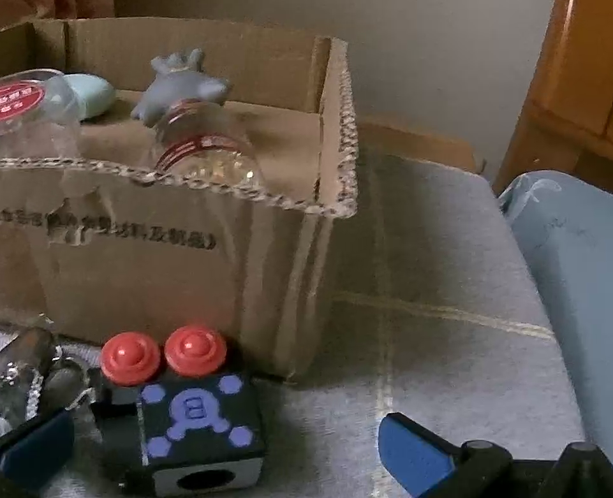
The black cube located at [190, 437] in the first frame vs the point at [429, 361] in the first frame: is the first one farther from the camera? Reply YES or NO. NO.
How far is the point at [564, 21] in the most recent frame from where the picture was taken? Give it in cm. 54.7 cm.
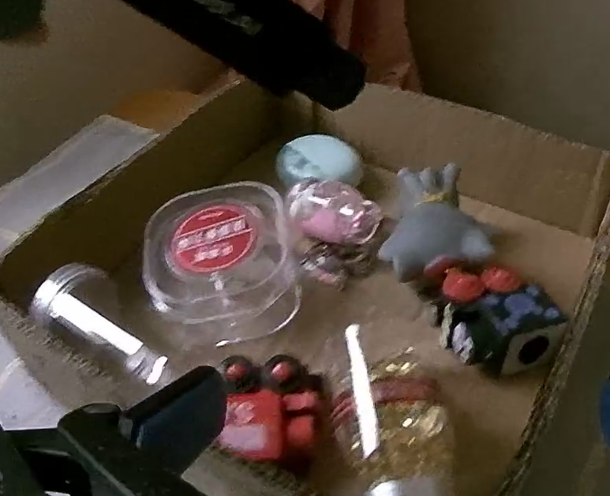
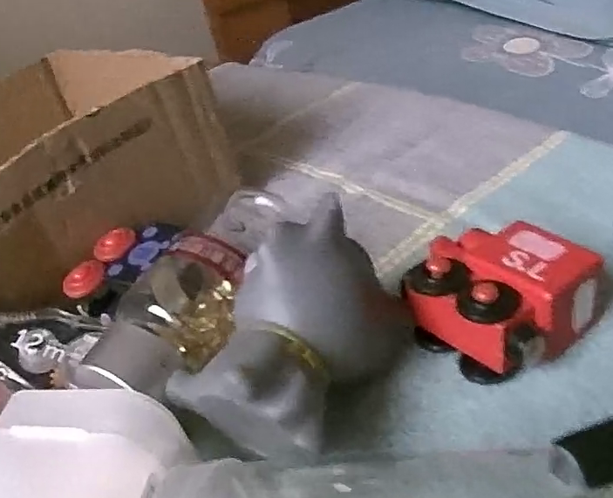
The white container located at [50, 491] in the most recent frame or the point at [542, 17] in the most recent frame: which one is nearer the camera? The white container located at [50, 491] in the most recent frame.
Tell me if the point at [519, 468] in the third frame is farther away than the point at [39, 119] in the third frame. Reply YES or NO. NO.
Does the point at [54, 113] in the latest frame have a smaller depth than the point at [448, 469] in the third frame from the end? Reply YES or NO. NO.
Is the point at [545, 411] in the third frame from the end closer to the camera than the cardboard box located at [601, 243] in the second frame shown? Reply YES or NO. YES.
